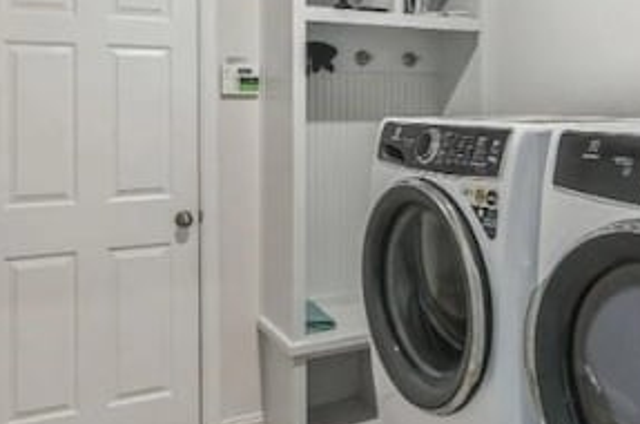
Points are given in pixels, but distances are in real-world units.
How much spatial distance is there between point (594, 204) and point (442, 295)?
62 cm

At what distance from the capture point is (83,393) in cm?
272

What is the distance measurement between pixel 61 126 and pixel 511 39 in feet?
5.81

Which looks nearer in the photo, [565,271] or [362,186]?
[565,271]

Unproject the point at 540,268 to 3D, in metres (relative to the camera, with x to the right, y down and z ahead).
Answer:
(0.43, 0.11, 1.32)

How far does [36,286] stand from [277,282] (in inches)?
34.2

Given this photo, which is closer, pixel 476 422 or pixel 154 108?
pixel 476 422

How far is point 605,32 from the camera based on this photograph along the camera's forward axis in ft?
7.42

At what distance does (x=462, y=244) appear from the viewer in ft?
5.00

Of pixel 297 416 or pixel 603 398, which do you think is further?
pixel 297 416

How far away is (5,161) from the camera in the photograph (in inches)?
101

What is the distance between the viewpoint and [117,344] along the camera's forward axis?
109 inches

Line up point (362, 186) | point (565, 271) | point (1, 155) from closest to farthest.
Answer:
point (565, 271)
point (1, 155)
point (362, 186)

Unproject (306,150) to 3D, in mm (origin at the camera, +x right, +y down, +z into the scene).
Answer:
(-47, -254, 2809)

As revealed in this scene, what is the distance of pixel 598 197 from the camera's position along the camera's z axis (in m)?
1.18

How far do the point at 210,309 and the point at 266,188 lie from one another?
1.74 ft

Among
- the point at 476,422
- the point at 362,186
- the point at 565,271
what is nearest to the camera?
the point at 565,271

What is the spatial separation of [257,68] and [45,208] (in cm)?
96

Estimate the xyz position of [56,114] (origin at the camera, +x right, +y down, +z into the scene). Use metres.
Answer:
(-0.95, -0.36, 2.59)

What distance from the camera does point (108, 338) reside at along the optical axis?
2745 millimetres

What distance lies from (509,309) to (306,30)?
169cm

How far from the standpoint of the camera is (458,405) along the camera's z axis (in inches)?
62.2

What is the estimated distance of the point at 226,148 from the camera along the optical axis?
2.85 metres
